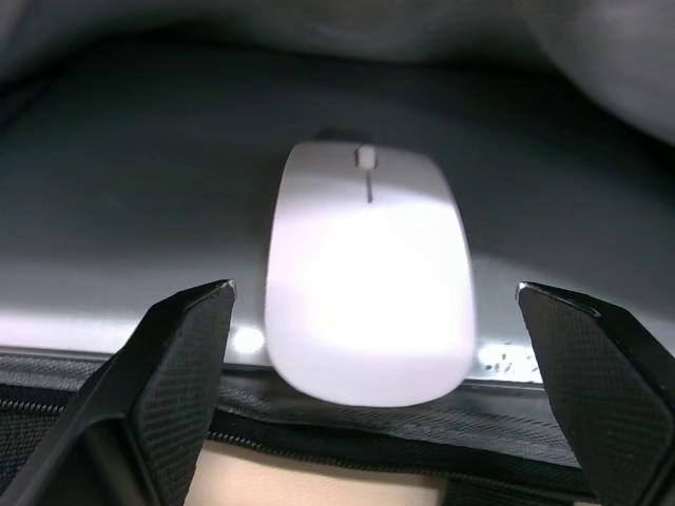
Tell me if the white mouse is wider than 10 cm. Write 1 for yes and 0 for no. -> 0
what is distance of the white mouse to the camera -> about 11.4 cm
